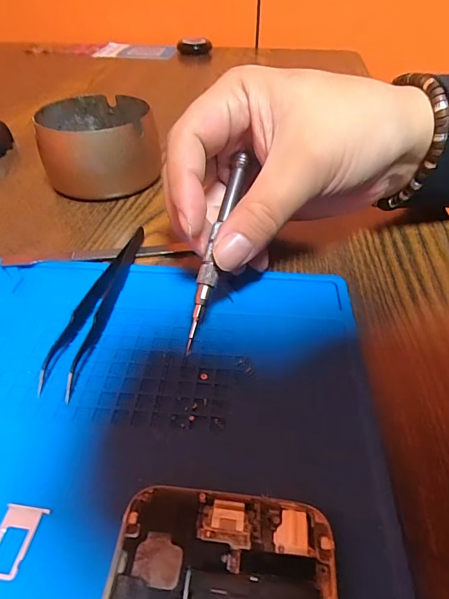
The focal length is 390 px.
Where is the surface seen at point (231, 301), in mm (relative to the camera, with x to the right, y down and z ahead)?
(4, 1, 205)

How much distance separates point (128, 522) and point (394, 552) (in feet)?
0.28

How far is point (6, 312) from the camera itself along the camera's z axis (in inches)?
7.90

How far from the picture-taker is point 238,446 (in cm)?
15.0

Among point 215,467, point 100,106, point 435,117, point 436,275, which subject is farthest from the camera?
point 100,106

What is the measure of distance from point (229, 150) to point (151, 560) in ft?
0.59

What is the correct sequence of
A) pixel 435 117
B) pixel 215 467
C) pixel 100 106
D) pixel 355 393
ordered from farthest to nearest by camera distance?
pixel 100 106, pixel 435 117, pixel 355 393, pixel 215 467

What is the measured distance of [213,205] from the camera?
0.721ft

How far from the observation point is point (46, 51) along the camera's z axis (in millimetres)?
653

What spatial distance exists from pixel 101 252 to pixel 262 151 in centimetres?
11.4

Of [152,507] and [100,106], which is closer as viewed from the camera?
[152,507]

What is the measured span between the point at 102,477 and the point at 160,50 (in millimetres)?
726

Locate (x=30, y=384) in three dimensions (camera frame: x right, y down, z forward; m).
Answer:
(-0.085, 0.037, 0.169)

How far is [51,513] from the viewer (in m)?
0.13

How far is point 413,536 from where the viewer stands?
0.426 feet

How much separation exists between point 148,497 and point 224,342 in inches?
3.02

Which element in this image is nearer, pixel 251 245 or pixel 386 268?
pixel 251 245

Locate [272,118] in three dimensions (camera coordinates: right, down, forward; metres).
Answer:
(0.022, -0.083, 0.179)

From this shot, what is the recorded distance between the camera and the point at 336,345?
185 mm

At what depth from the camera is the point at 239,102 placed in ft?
0.60

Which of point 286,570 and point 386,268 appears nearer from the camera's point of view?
point 286,570

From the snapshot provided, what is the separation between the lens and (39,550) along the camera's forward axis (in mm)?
122
